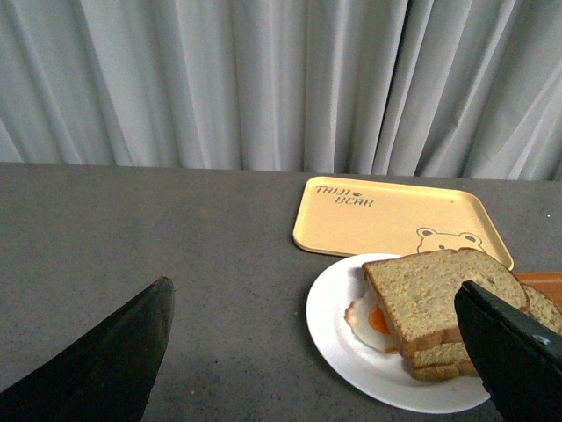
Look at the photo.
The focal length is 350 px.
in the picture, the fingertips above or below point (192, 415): above
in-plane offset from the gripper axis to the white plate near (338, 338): 5 cm right / 23 cm down
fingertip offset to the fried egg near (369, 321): 9 cm right / 23 cm down / 20 cm forward
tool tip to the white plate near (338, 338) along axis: 18 cm
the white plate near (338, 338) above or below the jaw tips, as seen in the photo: below
